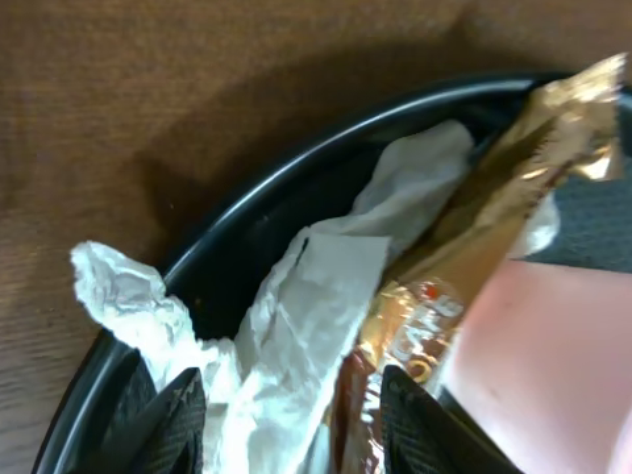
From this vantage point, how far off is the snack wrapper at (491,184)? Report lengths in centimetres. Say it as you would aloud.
Fourteen centimetres.
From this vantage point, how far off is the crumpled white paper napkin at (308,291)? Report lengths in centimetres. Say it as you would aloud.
Thirteen centimetres.
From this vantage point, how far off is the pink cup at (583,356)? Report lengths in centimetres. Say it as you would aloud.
Ten centimetres.
